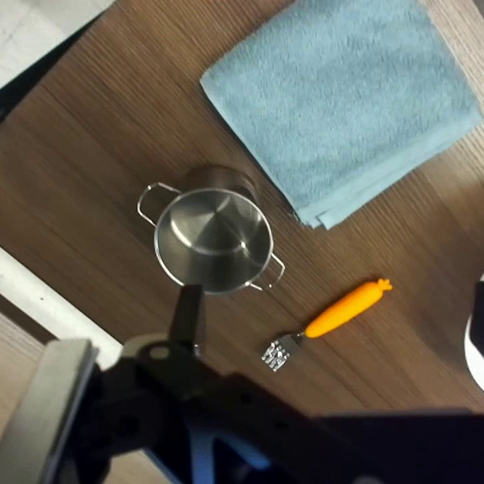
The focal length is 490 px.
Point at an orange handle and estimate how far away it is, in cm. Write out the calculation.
Pixel: (366, 294)
Edge pixels: (306, 335), (388, 280)
Size in the image = sqrt((388 - 306)^2 + (335 - 280)^2) = 99 px
Actual size ≈ 9.8 cm
Depth = focal length * actual size / size in the image = 490 * 9.8 / 99 = 48.5 cm
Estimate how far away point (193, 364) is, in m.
0.108
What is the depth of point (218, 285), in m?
0.416
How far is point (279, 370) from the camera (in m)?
0.538
